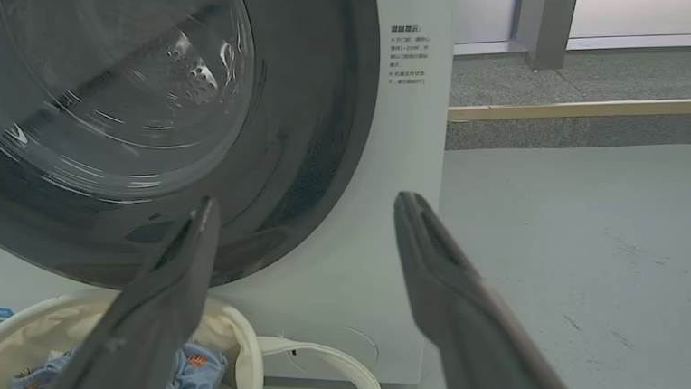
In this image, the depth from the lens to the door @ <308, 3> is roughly 29.2 centimeters.
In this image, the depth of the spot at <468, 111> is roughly 109.2 centimeters.
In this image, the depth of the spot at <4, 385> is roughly 44.9 centimeters.
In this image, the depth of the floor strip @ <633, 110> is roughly 108.7 centimeters.
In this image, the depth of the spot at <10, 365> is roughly 45.7 centimeters.
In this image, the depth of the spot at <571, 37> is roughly 133.8 centimeters.
